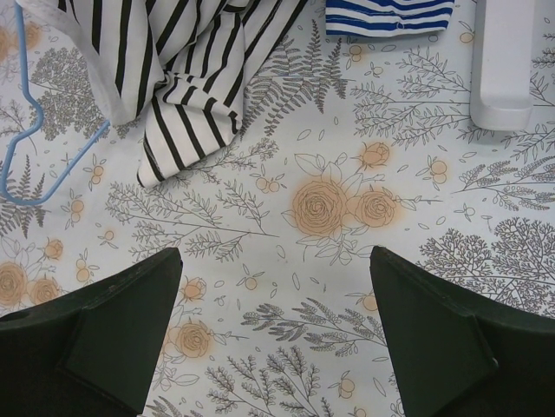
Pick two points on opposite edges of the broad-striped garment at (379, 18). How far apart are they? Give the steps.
True span ≈ 8.4 cm
Edges: (326, 18), (448, 18)
Span in pixels = 448 − 326 = 122 px
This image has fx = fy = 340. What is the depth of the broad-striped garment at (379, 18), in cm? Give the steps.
Distance = focal length × true span / span in pixels = 340 × 8.4 / 122 = 23.4 cm
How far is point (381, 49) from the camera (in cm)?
25.6
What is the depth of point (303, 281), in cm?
25.1
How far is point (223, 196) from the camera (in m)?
0.271
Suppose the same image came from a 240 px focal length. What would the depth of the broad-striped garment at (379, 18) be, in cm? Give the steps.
Distance = focal length × true span / span in pixels = 240 × 8.4 / 122 = 16.5 cm
